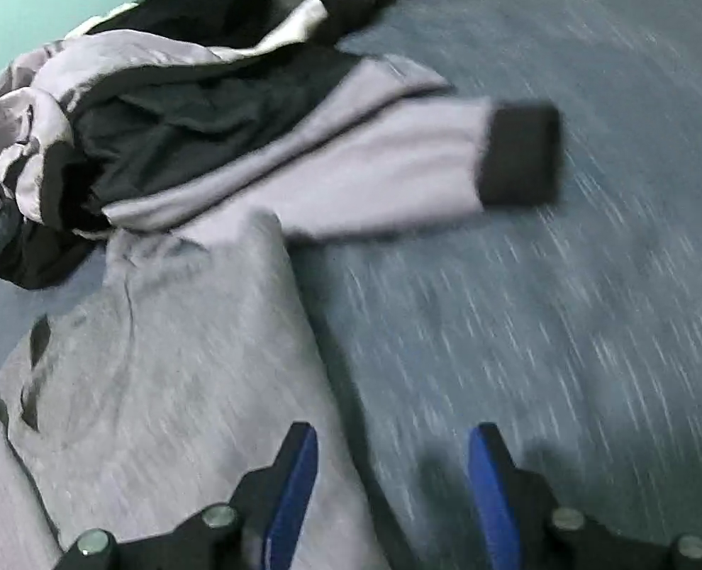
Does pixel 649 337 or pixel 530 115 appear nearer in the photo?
pixel 649 337

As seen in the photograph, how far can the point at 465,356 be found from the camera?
177 millimetres

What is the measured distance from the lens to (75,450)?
232mm

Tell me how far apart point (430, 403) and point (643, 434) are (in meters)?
0.088

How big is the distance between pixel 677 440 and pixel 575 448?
41 mm

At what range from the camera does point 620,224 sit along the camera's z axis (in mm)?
179

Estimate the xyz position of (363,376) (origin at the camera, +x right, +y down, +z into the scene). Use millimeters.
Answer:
(5, 41, 193)

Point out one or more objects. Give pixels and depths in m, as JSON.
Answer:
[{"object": "gray sweater", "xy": [168, 391], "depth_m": 0.216}, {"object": "blue bed", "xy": [678, 299], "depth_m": 0.147}]

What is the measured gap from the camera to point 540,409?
0.151 m

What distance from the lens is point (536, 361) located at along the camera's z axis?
0.531ft

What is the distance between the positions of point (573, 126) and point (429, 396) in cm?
18.7

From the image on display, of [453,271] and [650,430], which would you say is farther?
[453,271]

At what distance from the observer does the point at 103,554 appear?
6.2 centimetres

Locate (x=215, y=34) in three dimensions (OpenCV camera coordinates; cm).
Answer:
(-17.4, -31.4, 46.1)

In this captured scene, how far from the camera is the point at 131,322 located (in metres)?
0.261

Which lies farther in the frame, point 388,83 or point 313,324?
point 388,83

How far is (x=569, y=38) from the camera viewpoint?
0.291 metres

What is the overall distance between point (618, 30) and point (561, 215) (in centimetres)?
23.5
